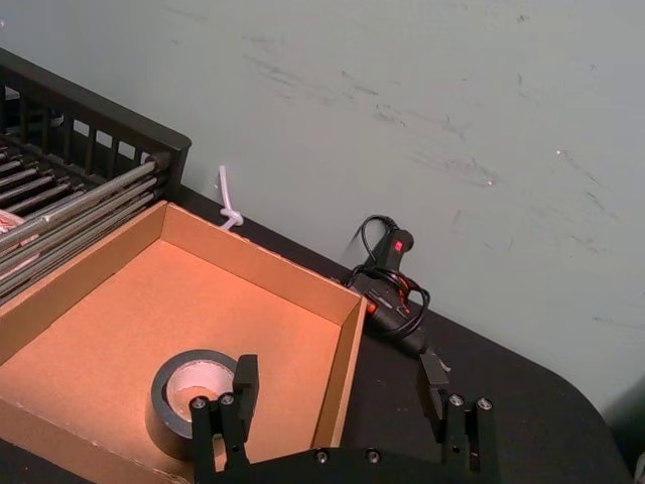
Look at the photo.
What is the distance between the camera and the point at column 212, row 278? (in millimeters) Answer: 348 mm
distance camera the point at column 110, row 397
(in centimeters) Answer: 23.4 cm
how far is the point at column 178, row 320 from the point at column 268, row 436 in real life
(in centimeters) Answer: 10.9 cm
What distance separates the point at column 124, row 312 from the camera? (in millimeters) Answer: 286 mm
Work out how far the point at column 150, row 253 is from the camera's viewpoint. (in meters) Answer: 0.344 m
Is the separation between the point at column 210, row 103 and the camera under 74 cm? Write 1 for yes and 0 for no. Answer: 1
